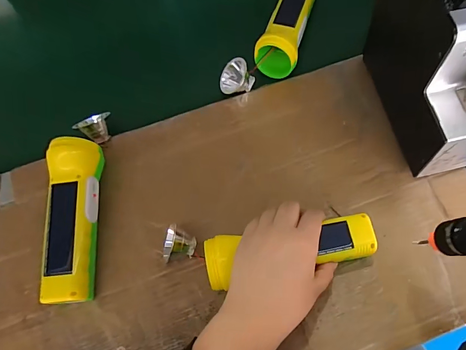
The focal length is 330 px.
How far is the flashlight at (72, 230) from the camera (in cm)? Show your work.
Edges: (76, 137), (66, 303)
True size ~ 17.1 cm
Size in pixels = sqrt((76 - 66)**2 + (303 - 137)**2) = 166 px
Distance = focal length * true size / size in pixels = 330 * 17.1 / 166 = 34.0 cm
